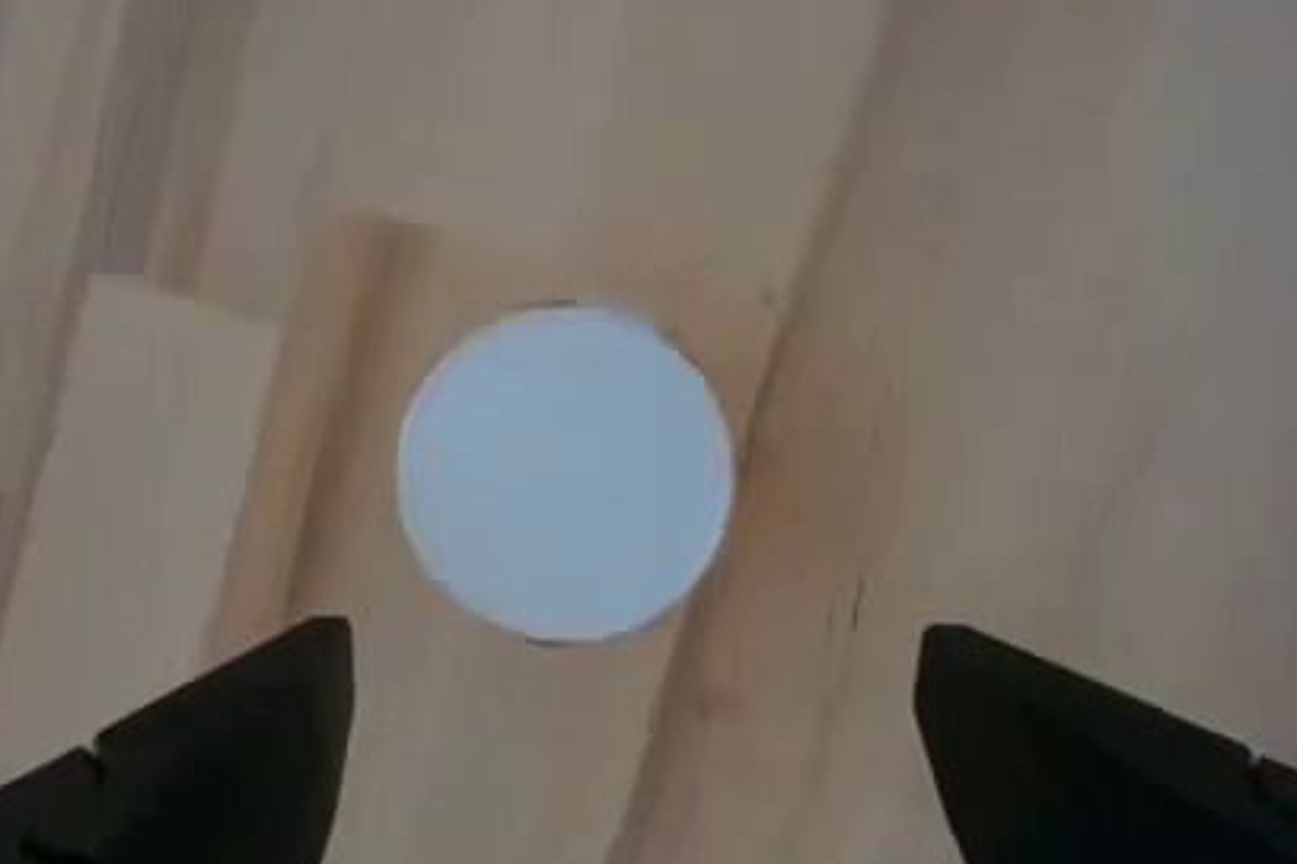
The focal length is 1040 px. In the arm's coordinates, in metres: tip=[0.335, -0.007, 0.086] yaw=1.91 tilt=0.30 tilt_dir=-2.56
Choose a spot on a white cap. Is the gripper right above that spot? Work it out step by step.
White cap: at (562, 454)
Going straight down, the gripper lands at: (652, 627)
Error right in the image ≈ -0.012 m
Error up in the image ≈ 0.023 m
Image right, in the arm's axes = (cos(yaw), sin(yaw)) = (cos(1.91), sin(1.91)) = (-0.333, 0.943)
Image up, in the arm's axes = (-sin(yaw), cos(yaw)) = (-0.943, -0.333)
Move = error right * image right + error up * image up = -0.012 * (-0.333, 0.943) + 0.023 * (-0.943, -0.333) = (-0.018, -0.019) m
New position = tip + move = (0.335, -0.007) + (-0.018, -0.019) = (0.317, -0.026) m
Distance to move = sqrt((-0.018)^2 + (-0.019)^2) = 0.026 m
Lined up (within 0.02 m)? 0.026 >= 0.02, so no
